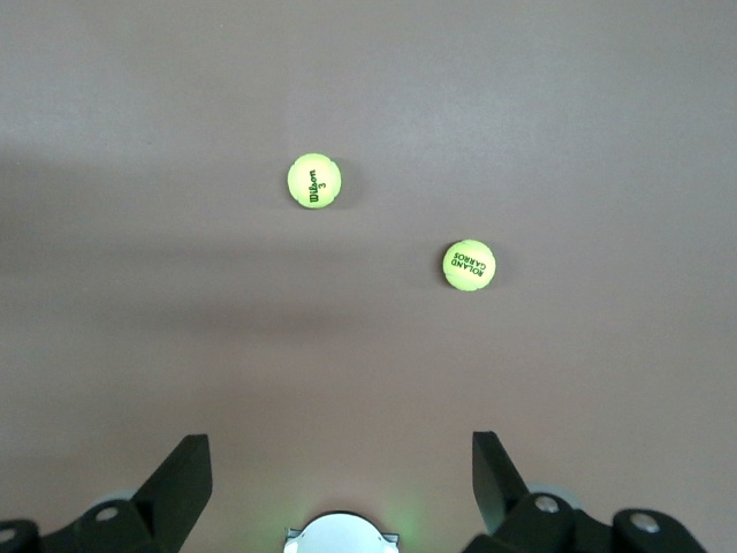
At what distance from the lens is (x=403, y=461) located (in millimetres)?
699

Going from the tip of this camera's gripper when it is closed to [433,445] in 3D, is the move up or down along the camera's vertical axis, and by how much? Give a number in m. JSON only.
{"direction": "down", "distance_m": 0.200}

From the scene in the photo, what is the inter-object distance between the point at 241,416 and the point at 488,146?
0.54m

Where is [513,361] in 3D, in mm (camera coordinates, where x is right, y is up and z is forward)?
(210, -123, 660)

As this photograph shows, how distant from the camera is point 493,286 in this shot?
636 millimetres

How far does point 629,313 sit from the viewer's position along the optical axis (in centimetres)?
64.1

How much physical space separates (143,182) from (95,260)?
0.14m

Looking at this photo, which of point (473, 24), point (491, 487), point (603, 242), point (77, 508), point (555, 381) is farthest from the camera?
point (77, 508)

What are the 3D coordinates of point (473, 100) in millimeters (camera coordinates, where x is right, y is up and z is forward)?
(135, 233, 582)

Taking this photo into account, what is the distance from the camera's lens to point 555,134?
23.19 inches

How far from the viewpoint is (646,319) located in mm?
643

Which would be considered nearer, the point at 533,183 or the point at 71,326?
the point at 533,183

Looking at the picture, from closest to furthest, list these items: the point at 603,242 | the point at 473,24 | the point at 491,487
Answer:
the point at 491,487 → the point at 473,24 → the point at 603,242

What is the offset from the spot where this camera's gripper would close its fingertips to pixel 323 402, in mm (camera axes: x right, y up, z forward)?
(-63, -130, 515)

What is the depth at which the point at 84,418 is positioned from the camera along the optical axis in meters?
0.69

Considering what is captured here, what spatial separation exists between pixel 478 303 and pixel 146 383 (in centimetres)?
51.3

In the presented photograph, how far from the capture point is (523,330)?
0.65 meters

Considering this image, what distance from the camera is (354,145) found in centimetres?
59.7

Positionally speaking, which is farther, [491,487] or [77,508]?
[77,508]

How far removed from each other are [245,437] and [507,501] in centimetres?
65.3

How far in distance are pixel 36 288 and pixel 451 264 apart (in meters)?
0.60

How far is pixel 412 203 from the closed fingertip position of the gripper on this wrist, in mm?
482

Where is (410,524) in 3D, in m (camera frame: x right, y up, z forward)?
(0.064, -0.403, 0.724)

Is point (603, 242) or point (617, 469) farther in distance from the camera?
point (617, 469)

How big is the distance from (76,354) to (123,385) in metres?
0.08

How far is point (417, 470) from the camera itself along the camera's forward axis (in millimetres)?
702

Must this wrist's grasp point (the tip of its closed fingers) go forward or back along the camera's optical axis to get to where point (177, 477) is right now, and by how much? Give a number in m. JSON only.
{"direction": "back", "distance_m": 0.039}
